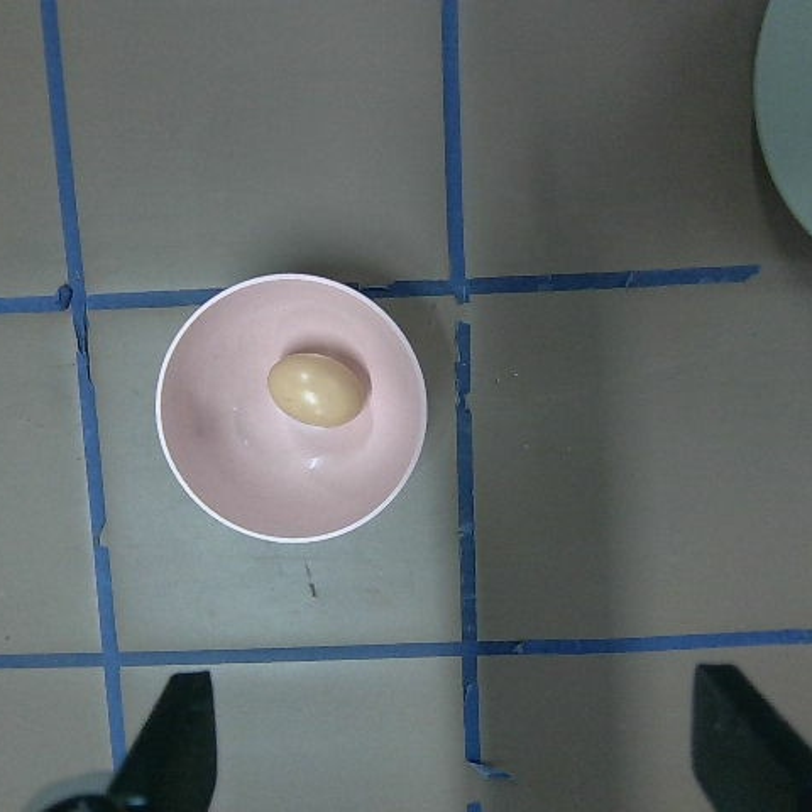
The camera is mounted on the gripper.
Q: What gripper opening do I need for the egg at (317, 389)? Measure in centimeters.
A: about 4.1 cm
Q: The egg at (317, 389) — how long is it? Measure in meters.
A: about 0.058 m
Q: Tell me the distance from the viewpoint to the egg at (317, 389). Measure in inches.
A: about 18.1 in
